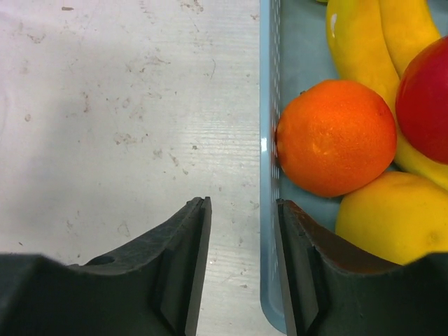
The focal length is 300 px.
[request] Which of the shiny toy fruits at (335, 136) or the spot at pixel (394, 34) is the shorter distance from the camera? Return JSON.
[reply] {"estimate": "shiny toy fruits at (335, 136)"}
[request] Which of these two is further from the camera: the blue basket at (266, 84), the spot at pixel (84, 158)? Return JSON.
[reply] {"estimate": "spot at pixel (84, 158)"}
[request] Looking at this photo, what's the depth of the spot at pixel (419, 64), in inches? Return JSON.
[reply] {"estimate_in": 6.1}
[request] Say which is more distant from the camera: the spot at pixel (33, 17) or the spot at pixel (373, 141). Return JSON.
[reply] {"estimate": "spot at pixel (33, 17)"}
